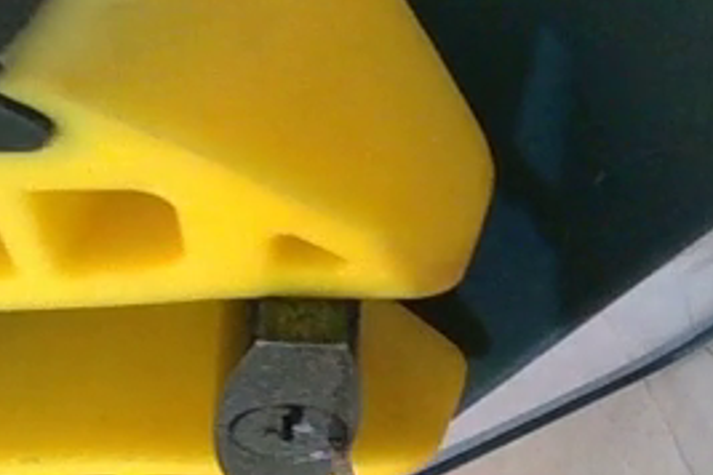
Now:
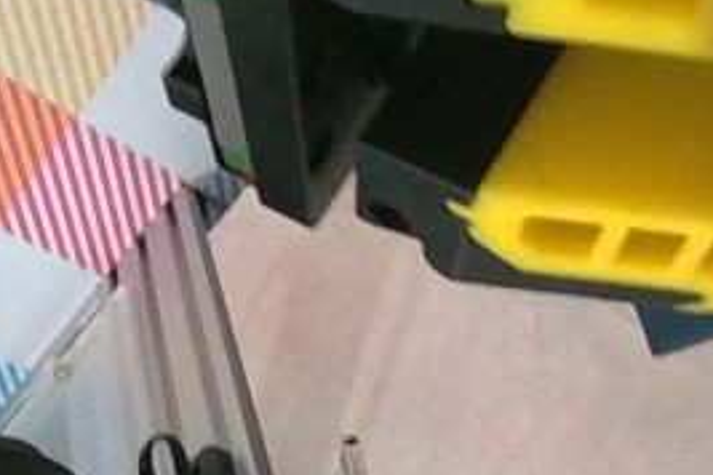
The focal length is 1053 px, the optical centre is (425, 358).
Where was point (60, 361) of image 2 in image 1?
out of view
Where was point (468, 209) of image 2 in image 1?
moved
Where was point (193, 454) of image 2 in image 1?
out of view
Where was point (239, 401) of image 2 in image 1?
out of view
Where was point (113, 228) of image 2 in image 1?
out of view
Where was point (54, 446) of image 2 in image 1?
out of view
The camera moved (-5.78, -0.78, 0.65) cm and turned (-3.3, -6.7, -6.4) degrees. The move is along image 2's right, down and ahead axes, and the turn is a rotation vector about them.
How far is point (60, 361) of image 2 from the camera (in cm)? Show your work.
In image 1: out of view, so can't triangulate
Estimated depth ≈ 66.3 cm
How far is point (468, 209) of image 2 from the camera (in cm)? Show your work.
In image 1: it moved, so can't triangulate
Estimated depth ≈ 12.7 cm
